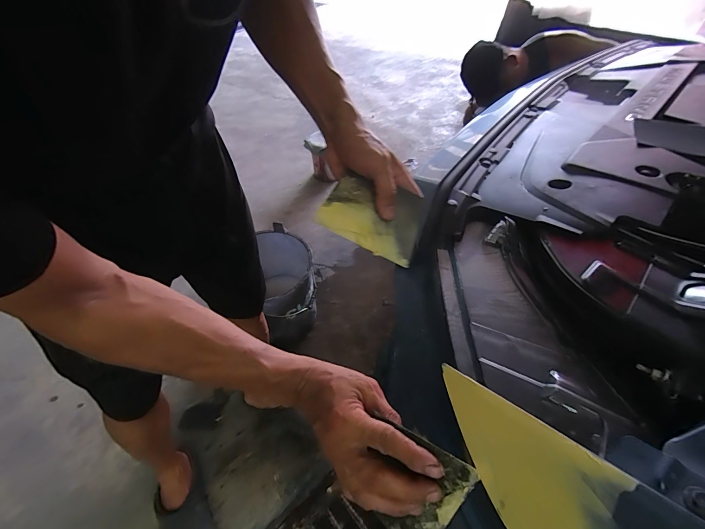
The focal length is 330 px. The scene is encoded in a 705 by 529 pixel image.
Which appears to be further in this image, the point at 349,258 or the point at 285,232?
the point at 349,258

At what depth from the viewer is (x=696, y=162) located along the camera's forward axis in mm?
473

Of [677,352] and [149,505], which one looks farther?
[149,505]

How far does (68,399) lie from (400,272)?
1.100 metres

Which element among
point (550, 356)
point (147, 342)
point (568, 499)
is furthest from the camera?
point (550, 356)

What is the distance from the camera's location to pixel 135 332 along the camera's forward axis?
29.3 centimetres

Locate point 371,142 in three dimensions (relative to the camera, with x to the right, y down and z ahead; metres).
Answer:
(0.022, -0.139, 0.369)

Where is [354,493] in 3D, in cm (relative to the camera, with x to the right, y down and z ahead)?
(0.2, 20.6, 29.7)

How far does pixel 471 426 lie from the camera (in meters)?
0.293

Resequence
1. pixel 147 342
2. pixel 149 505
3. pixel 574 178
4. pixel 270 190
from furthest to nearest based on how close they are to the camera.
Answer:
pixel 270 190
pixel 149 505
pixel 574 178
pixel 147 342

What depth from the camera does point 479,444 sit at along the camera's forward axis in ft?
0.922

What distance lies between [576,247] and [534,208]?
90mm

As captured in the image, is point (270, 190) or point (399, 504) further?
point (270, 190)

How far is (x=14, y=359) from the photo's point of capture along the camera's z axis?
3.477ft

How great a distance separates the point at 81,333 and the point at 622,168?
697 millimetres

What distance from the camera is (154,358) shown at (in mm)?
303

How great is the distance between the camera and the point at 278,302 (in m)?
0.952

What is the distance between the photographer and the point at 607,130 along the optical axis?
573 millimetres

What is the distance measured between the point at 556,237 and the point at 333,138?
309 mm

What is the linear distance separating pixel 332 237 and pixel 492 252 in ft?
3.483

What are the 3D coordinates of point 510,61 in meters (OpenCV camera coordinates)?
(0.663, -0.853, 1.352)

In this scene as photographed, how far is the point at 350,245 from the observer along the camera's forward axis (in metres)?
1.419

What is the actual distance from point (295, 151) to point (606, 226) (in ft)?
6.876
